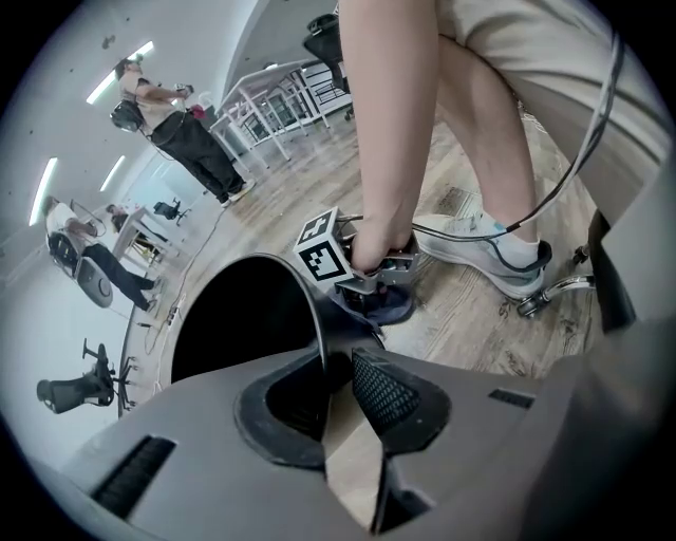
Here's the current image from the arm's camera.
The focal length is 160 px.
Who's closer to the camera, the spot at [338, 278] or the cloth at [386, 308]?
the spot at [338, 278]
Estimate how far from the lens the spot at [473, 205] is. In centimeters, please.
roughly 35.4 centimeters
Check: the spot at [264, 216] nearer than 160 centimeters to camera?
yes
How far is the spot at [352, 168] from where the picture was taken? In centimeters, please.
roughly 68.7 centimeters
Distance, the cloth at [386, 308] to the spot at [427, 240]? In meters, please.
roughly 0.181 meters
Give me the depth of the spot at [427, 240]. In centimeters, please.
roughly 33.2 centimeters
